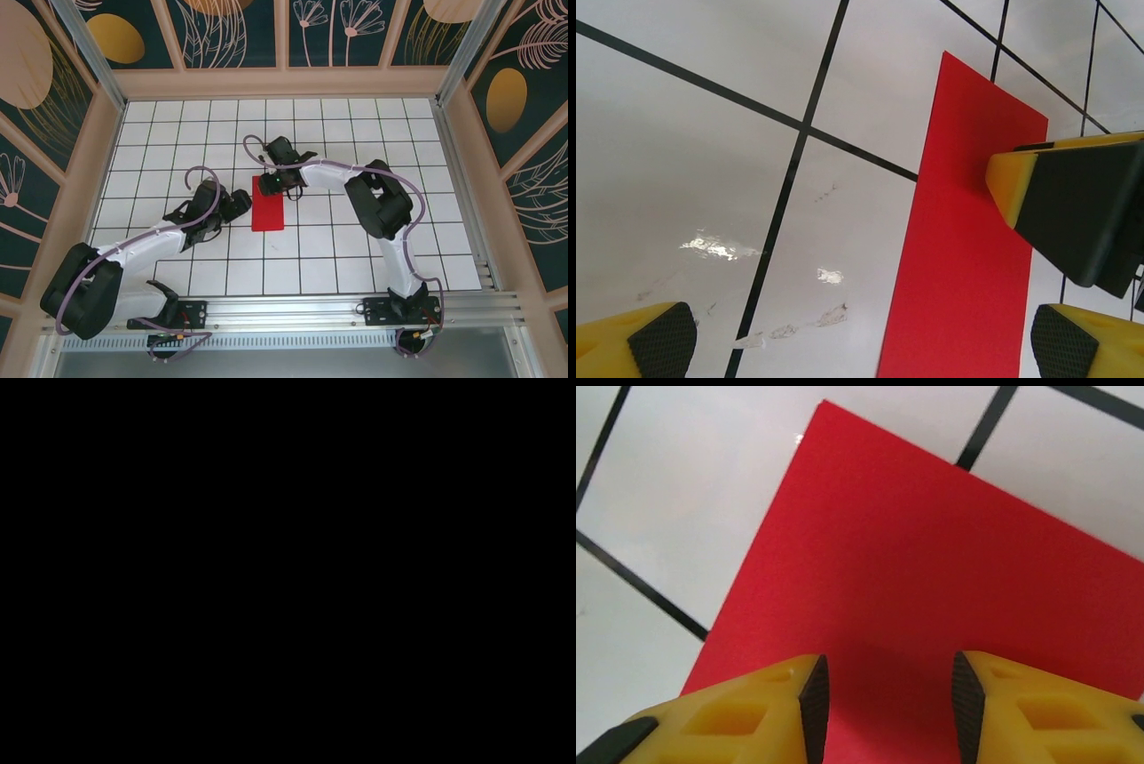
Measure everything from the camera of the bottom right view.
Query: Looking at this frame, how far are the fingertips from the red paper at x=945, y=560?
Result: ~2.9cm.
